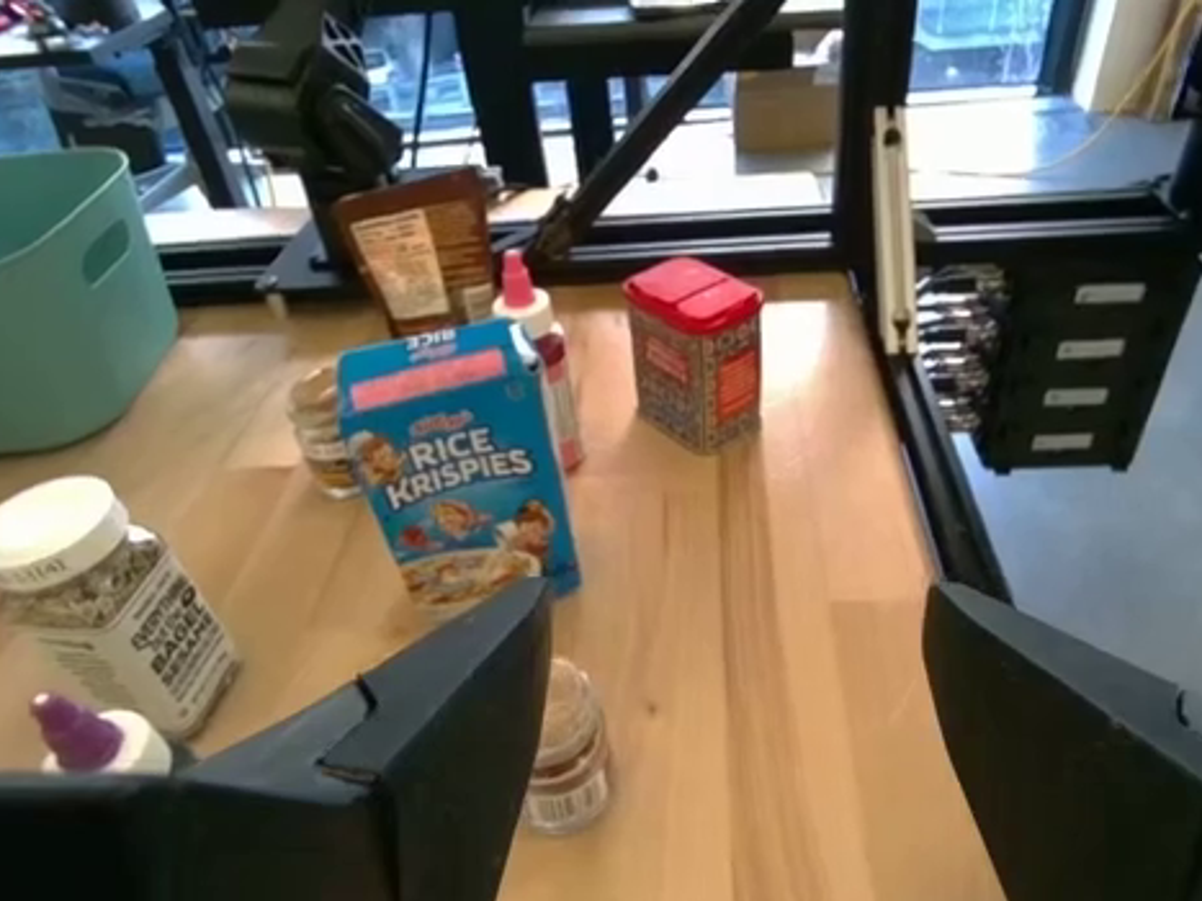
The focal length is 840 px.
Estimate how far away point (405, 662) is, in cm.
8.0
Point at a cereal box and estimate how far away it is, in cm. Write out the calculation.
Location: (441, 387)
Edges: (363, 489), (552, 451)
Apparent size = sqrt((552 - 363)**2 + (489 - 451)**2) = 193 px
Actual size ~ 7.3 cm
Distance = focal length * actual size / apparent size = 840 * 7.3 / 193 = 31.8 cm
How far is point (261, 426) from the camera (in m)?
0.504
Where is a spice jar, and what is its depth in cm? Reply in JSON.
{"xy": [99, 595], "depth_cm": 28.7}
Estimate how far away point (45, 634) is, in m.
0.293
